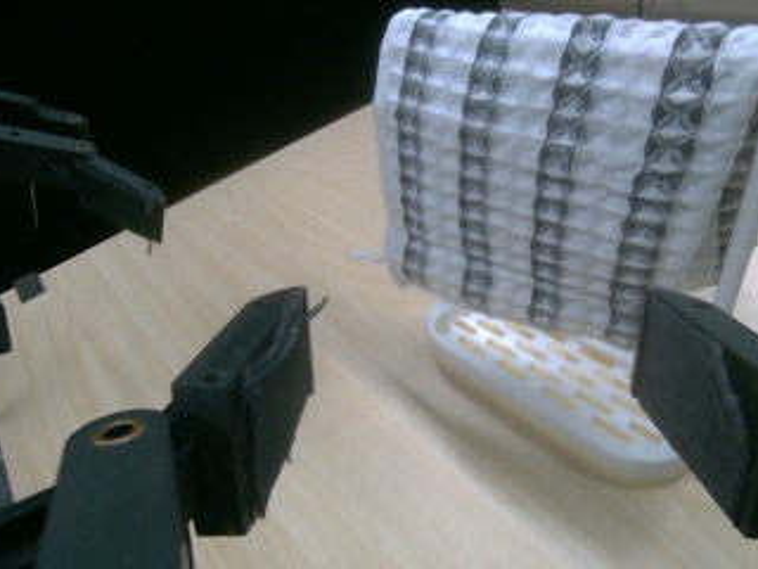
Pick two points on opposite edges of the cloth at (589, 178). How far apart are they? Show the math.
Real size ≈ 14.3 cm
Opposite edges: (382, 165), (741, 188)
Size in the image = √((741 - 382)² + (188 - 165)²) = 360 px
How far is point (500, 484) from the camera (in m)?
0.261
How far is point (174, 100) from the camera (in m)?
1.019
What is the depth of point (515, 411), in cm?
28.3
